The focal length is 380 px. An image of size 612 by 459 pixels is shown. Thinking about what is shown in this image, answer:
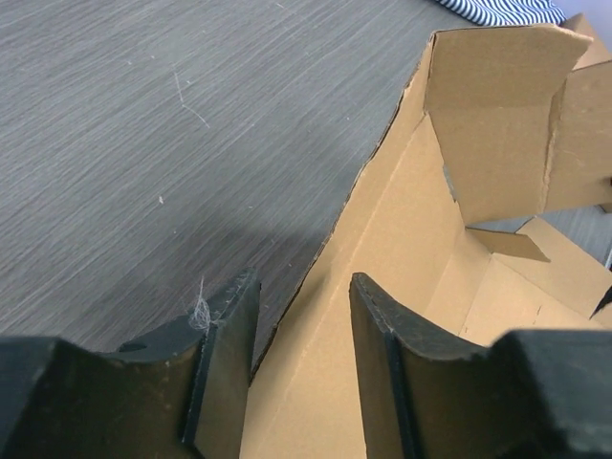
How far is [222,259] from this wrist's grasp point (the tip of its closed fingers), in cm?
18.1

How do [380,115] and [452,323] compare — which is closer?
[452,323]

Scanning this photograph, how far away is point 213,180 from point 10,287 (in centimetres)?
16.3

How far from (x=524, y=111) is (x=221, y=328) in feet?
0.718

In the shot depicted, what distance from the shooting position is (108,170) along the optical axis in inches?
11.37

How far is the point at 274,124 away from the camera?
364 millimetres

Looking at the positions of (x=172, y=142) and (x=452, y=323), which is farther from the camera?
(x=452, y=323)

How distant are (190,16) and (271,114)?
0.114 meters

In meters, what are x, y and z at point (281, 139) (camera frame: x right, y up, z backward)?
(-0.024, 0.089, -0.364)

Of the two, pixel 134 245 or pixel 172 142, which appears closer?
pixel 134 245

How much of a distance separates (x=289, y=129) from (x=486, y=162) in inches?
7.31

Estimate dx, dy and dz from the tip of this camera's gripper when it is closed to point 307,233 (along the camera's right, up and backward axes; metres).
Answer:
(0.003, 0.015, -0.209)

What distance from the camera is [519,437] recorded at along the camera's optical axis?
3.5 centimetres

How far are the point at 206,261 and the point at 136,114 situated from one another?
0.134m

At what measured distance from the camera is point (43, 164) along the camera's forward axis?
270 millimetres

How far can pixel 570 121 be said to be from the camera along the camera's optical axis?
22.0 cm

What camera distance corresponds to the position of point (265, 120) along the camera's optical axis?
0.360 m

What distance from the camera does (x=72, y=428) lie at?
3.9 cm

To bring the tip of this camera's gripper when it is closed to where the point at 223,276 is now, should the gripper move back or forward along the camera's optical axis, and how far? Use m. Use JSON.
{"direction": "forward", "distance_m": 0.165}

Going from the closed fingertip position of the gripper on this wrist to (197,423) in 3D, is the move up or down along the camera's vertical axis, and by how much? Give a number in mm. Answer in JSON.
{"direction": "down", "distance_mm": 19}

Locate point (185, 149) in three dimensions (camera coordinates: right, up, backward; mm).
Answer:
(-103, 70, -319)

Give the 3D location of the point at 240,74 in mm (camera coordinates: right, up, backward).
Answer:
(-63, 150, -356)

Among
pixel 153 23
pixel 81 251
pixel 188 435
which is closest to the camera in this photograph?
pixel 188 435

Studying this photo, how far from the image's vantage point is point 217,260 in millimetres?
315

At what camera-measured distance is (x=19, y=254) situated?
254 mm

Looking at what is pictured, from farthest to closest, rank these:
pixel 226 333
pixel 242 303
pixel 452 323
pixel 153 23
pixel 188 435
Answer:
pixel 452 323
pixel 153 23
pixel 242 303
pixel 226 333
pixel 188 435

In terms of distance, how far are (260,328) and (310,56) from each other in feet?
0.931
